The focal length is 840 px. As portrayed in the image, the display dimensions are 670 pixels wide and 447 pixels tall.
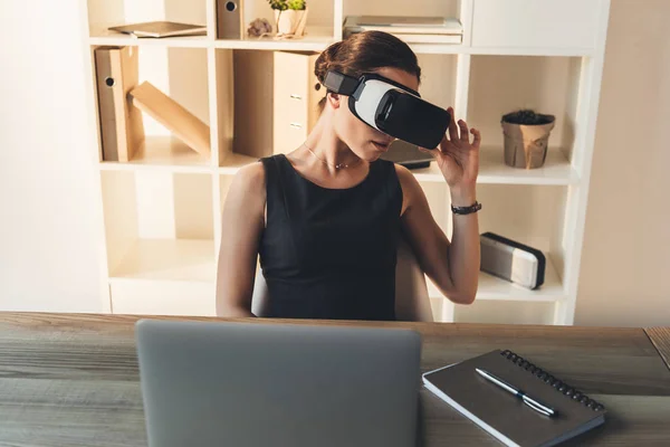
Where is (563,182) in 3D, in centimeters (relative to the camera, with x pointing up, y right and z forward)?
(12, 66, 243)

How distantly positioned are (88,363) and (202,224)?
161cm

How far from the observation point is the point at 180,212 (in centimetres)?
291

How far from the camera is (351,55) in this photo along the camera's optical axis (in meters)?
1.60

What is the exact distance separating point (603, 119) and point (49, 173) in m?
1.88

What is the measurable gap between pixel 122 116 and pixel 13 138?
637 millimetres

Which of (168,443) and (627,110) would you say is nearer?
(168,443)

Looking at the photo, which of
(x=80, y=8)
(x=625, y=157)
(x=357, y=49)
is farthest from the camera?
(x=625, y=157)

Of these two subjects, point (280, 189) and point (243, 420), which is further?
point (280, 189)

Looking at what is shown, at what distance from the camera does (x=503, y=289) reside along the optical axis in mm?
2561

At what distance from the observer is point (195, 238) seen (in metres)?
2.95

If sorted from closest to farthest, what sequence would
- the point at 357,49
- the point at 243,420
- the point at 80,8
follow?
the point at 243,420, the point at 357,49, the point at 80,8

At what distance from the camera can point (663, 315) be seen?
3000 millimetres

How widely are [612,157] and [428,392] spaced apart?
1.82 metres

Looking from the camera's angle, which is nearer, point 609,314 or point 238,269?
point 238,269

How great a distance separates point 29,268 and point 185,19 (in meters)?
1.09

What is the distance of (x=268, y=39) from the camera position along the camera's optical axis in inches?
94.4

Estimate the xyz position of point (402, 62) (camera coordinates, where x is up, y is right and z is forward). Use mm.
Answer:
(306, 128, 1600)

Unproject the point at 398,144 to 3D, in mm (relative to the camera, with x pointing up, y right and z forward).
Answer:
(233, 187, 2492)

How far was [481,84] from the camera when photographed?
2713 millimetres

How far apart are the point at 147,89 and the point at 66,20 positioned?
0.43 m

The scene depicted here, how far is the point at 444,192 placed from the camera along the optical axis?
276 centimetres

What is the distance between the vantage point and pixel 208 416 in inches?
38.4
